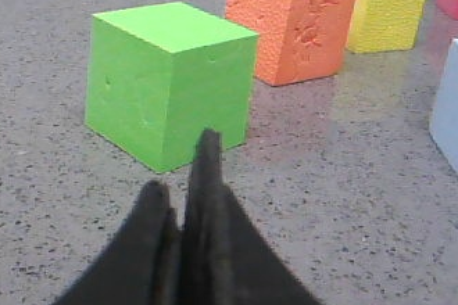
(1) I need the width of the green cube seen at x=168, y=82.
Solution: 8.3 centimeters
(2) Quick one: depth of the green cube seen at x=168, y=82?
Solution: 30.3 centimeters
